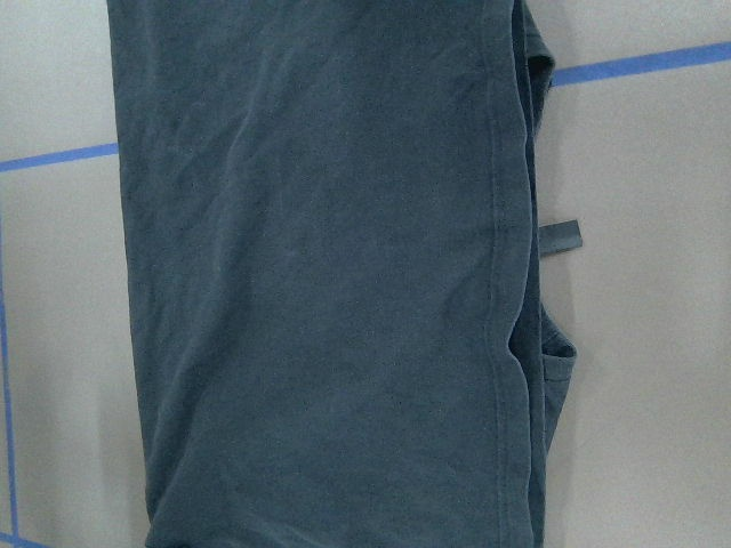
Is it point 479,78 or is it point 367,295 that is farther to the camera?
point 367,295

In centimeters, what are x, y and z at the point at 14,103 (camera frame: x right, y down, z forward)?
(-34.6, -16.6, 51.6)

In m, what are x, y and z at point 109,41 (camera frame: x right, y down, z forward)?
(-0.228, -0.204, 0.466)

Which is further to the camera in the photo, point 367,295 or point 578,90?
point 367,295

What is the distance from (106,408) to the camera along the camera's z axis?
48.2cm

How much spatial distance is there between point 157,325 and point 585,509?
0.349 meters

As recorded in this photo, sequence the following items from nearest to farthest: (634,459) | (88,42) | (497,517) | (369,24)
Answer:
(634,459) → (497,517) → (369,24) → (88,42)

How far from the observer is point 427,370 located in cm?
35.4

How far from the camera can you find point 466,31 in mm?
330

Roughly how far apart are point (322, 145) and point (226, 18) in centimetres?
13.3

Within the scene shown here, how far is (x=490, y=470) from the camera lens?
340 millimetres

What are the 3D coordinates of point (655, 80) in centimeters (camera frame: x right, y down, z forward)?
(16.2, -10.8, 29.5)

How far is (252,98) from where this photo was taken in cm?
40.0

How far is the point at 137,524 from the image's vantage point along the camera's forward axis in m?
0.474

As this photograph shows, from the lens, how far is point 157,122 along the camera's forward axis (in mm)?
434

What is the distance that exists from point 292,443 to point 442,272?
0.174m

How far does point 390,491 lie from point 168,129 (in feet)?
1.081

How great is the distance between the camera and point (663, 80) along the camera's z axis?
0.294 m

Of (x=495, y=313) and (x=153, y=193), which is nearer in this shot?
(x=495, y=313)

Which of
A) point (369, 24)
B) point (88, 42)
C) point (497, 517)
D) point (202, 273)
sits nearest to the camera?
point (497, 517)

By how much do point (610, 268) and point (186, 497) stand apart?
366 mm

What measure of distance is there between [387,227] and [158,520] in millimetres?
314

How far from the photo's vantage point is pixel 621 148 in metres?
0.304
